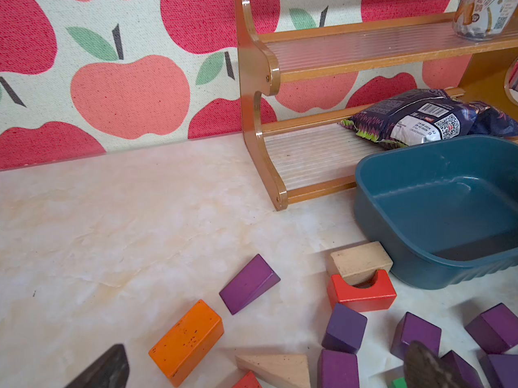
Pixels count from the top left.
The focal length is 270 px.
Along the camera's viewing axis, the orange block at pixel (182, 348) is 23.0cm out.
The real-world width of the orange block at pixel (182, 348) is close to 3.6cm.
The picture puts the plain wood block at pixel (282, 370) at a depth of 21.8cm.
